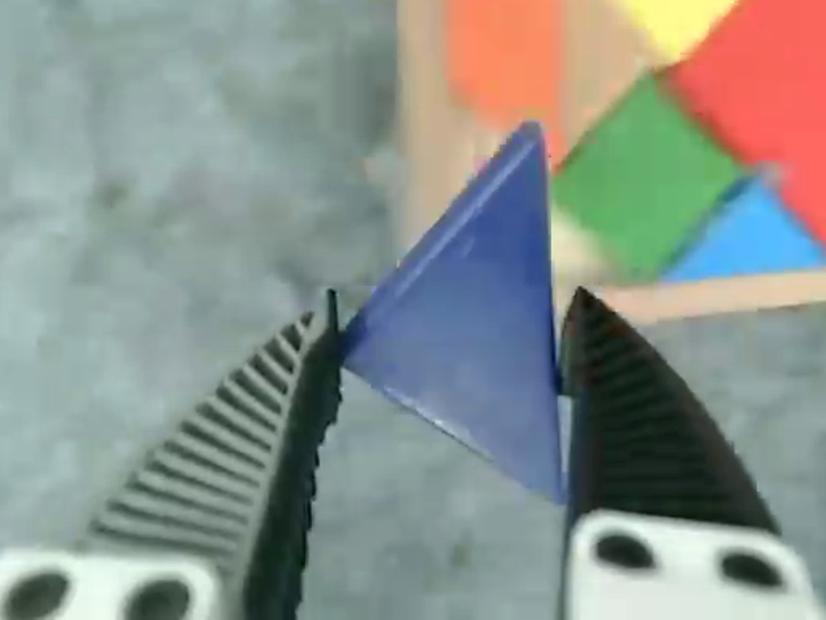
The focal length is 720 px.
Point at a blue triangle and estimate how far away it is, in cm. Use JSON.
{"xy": [752, 238], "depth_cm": 18.1}
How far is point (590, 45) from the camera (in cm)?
16.7
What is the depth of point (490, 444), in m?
0.121
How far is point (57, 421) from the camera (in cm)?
17.4
